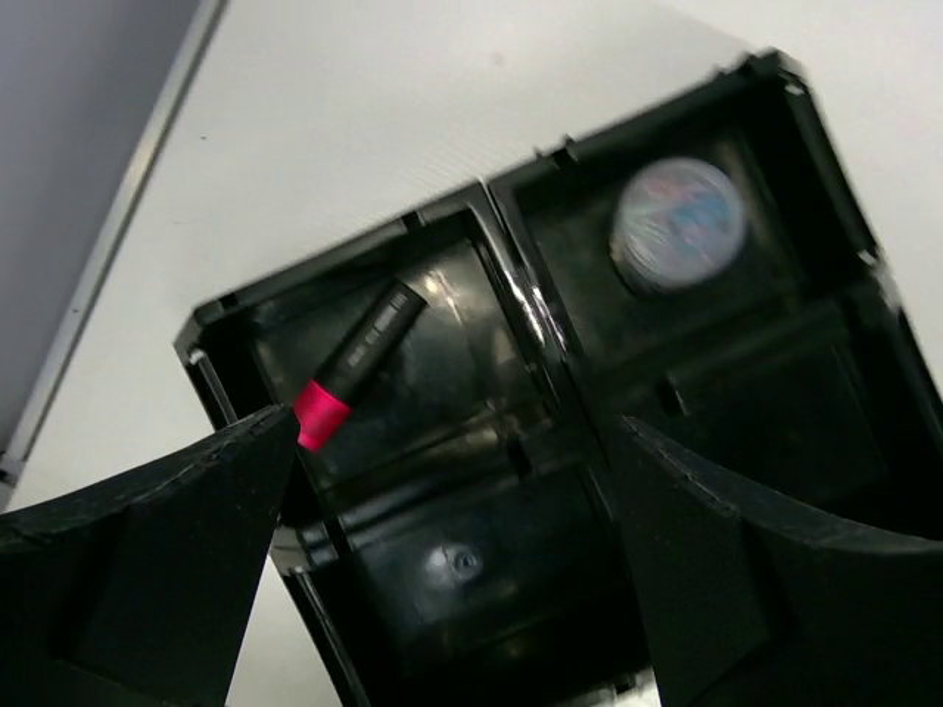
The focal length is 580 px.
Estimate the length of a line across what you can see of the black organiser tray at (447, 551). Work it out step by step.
Physical span ≈ 31.6 cm
Edges: (276, 558), (888, 281)
Span in the image = √((888 − 276)² + (558 − 281)²) = 672 px
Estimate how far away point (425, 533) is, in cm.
33.6
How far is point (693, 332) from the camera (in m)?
0.33
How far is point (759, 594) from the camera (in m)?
0.07
